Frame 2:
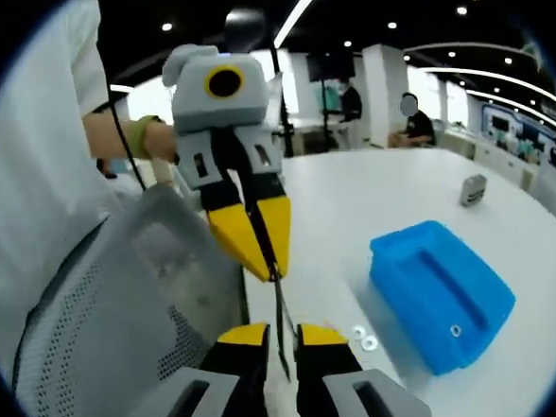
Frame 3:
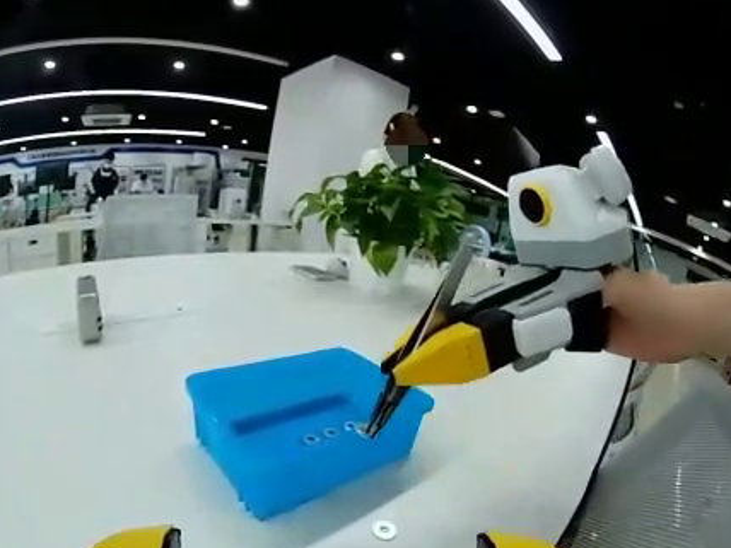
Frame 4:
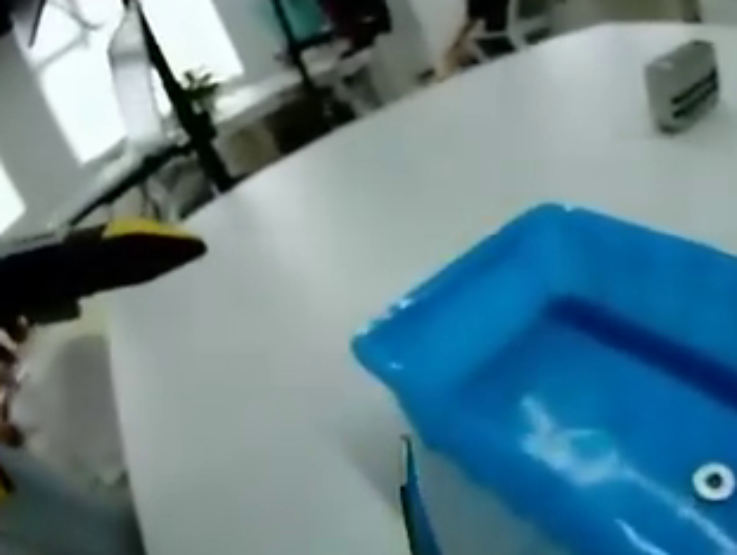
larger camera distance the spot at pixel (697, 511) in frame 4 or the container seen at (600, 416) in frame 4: container seen at (600, 416) in frame 4
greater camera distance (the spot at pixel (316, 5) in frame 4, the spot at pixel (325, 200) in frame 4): spot at pixel (316, 5) in frame 4
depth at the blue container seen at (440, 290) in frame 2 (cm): 16.8
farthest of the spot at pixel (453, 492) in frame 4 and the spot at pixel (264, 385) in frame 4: spot at pixel (264, 385) in frame 4
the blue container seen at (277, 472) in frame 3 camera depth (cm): 17.5
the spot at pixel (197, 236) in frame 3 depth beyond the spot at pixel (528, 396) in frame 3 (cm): 113.0
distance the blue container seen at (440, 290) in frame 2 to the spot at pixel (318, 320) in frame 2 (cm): 15.7
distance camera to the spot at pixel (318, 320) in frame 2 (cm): 17.9
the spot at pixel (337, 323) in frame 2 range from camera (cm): 17.1
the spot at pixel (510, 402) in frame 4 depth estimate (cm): 20.6
